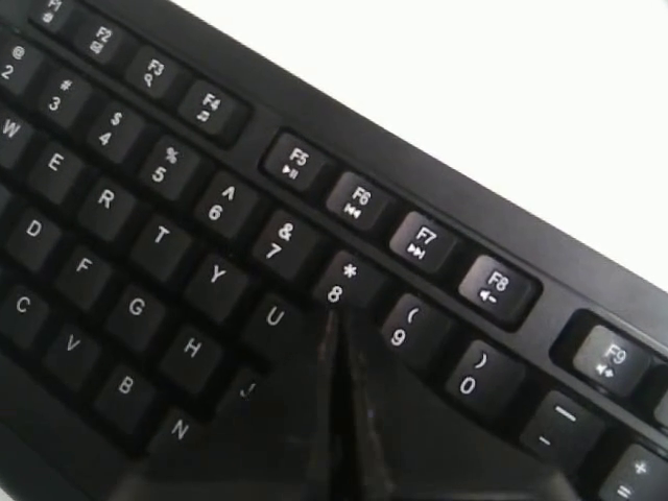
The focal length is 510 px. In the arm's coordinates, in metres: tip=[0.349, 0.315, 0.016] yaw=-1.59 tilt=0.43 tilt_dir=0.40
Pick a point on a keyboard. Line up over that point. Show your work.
Keyboard: at (193, 198)
Spot straight below the gripper: (343, 368)
Offset right in the picture ≈ -0.042 m
Offset up in the picture ≈ 0.042 m
Picture right, in the arm's axes = (cos(yaw), sin(yaw)) = (cos(-1.59), sin(-1.59)) = (-0.019, -1.000)
Picture up, in the arm's axes = (-sin(yaw), cos(yaw)) = (1.000, -0.019)
Move = offset right × picture right + offset up × picture up = -0.042 × (-0.019, -1.000) + 0.042 × (1.000, -0.019) = (0.043, 0.041) m
New position = tip + move = (0.349, 0.315) + (0.043, 0.041) = (0.392, 0.356) m
Length of the move = √(0.043² + 0.041²) = 0.059 m
Lined up before the move (within 0.02 m)? 0.059 ≥ 0.02, so no
